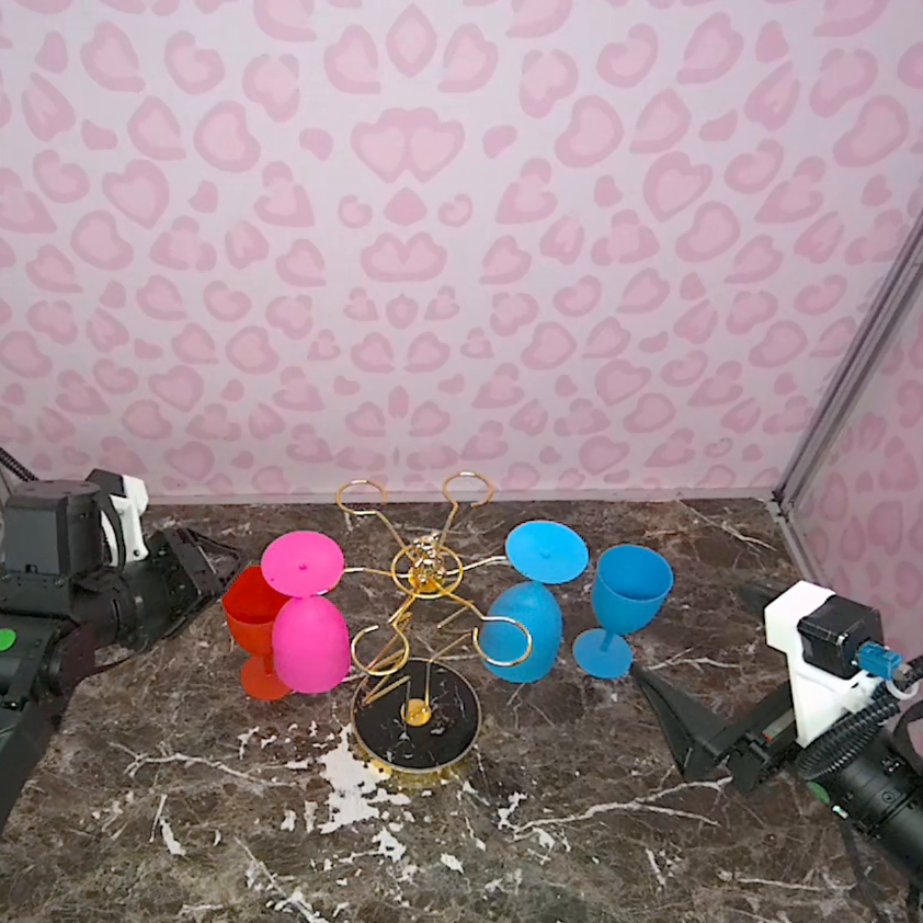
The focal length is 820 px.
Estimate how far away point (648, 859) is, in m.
0.884
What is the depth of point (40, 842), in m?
0.901
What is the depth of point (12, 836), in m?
0.903
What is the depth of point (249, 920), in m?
0.847
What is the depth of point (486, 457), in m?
1.211
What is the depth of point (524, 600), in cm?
81.8
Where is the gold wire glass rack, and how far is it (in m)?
(414, 711), 0.974 m
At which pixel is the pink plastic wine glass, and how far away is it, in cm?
(310, 656), 86.6 cm
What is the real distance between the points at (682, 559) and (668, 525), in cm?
6.8
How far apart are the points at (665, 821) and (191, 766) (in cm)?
54.2
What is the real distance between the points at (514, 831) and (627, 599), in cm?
28.6
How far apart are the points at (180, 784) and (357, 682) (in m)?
0.243
